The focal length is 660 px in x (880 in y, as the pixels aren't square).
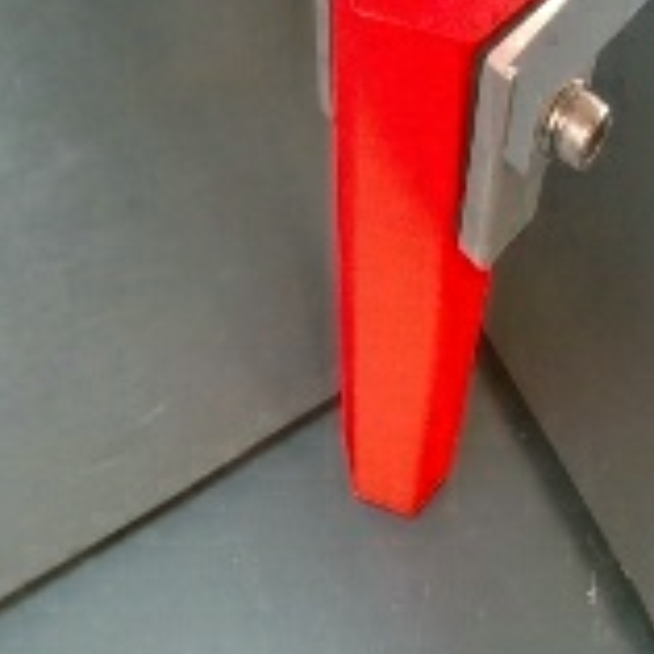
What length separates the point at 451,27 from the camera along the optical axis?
11.5cm

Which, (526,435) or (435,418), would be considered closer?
(435,418)

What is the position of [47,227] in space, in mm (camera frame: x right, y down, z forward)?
(-89, -24, 215)

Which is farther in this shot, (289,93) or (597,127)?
(289,93)

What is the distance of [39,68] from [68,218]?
36mm

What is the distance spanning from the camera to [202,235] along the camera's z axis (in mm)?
228

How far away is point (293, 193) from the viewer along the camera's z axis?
23.5 centimetres

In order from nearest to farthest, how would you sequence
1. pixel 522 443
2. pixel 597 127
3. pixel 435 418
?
pixel 597 127, pixel 435 418, pixel 522 443

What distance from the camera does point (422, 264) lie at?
0.157 m

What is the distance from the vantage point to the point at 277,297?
23.8cm

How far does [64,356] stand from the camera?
221 millimetres

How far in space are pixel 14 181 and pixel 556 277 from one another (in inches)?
7.25

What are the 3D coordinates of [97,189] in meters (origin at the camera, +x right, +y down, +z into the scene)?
(-0.074, -0.034, 0.217)

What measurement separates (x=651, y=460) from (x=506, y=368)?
0.065m

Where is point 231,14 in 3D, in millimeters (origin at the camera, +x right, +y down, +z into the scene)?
(-32, -80, 222)

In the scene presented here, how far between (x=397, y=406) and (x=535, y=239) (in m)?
0.088

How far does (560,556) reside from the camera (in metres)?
0.221

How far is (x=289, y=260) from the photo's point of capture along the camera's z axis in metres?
0.237

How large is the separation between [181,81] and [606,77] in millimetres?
150

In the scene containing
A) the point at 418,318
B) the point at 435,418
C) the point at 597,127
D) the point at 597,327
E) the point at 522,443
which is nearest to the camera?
the point at 597,127

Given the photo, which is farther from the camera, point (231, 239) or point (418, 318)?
point (231, 239)

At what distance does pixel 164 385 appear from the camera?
0.758 feet

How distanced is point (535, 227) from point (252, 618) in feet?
0.477
